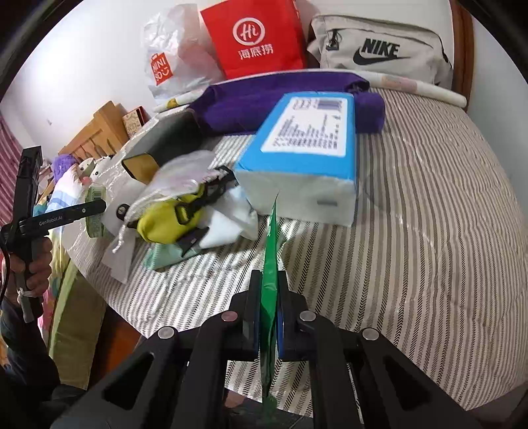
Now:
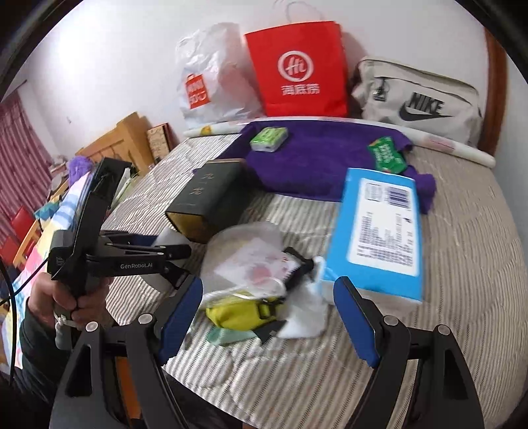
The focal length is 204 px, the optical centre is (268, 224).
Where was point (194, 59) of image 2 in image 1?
[156, 40]
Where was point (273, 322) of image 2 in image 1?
[195, 231]
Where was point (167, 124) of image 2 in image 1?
[140, 108]
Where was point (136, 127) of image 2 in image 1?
[112, 116]
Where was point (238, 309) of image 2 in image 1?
[159, 215]
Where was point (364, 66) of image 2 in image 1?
[316, 23]
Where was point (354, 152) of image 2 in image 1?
hidden
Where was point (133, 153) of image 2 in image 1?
[112, 141]
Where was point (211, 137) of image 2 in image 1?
[177, 108]
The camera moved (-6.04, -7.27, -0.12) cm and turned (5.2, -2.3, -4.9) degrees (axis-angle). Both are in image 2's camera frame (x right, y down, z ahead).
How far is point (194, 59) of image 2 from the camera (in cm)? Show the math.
In image 1: (156, 40)
Lens distortion: too large to triangulate
Depth by eye ≈ 39.4 cm
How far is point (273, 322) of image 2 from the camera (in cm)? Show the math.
In image 1: (195, 231)
Lens distortion: too large to triangulate
Depth by eye ≈ 16.9 cm
